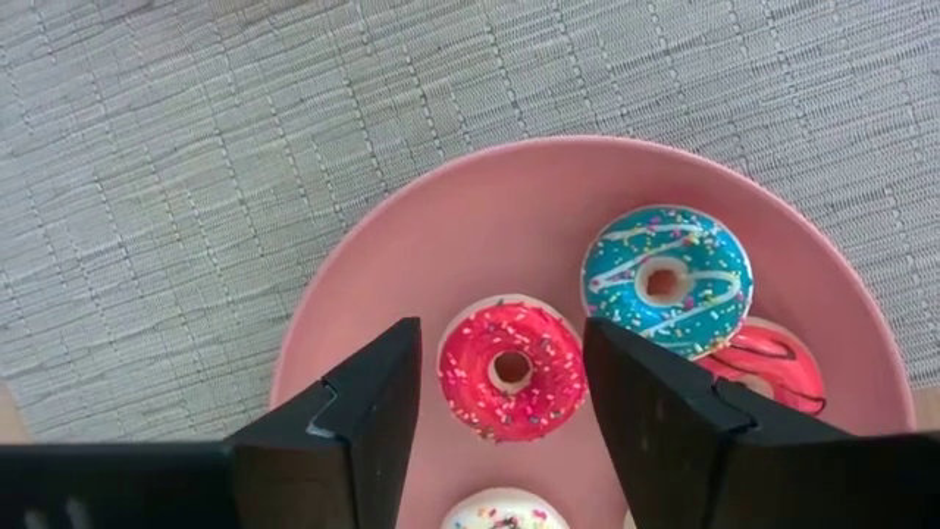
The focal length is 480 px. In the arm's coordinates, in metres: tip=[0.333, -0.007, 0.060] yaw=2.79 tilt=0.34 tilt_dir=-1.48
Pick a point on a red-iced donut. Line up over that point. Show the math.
Red-iced donut: at (510, 362)
Where the gripper would land: (521, 316)
Offset right in the image ≈ -0.004 m
Offset up in the image ≈ -0.016 m
Image right, in the arm's axes = (cos(yaw), sin(yaw)) = (cos(2.79), sin(2.79)) = (-0.939, 0.344)
Image up, in the arm's axes = (-sin(yaw), cos(yaw)) = (-0.344, -0.939)
Move = offset right × image right + offset up × image up = -0.004 × (-0.939, 0.344) + (-0.016) × (-0.344, -0.939) = (0.009, 0.014) m
New position = tip + move = (0.333, -0.007) + (0.009, 0.014) = (0.342, 0.007) m
Length of the move = √(0.009² + 0.014²) = 0.017 m
Lined up before moving (within 0.02 m)? 0.017 < 0.02, so yes
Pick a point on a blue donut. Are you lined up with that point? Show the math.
Blue donut: at (664, 240)
Where the gripper would land: (521, 316)
Offset right in the image ≈ 0.042 m
Offset up in the image ≈ 0.024 m
Image right, in the arm's axes = (cos(yaw), sin(yaw)) = (cos(2.79), sin(2.79)) = (-0.939, 0.344)
Image up, in the arm's axes = (-sin(yaw), cos(yaw)) = (-0.344, -0.939)
Move = offset right × image right + offset up × image up = 0.042 × (-0.939, 0.344) + 0.024 × (-0.344, -0.939) = (-0.048, -0.008) m
New position = tip + move = (0.333, -0.007) + (-0.048, -0.008) = (0.285, -0.015) m
Length of the move = √((-0.048)² + (-0.008)²) = 0.049 m
Lined up (within 0.02 m)? 0.049 ≥ 0.02, so no
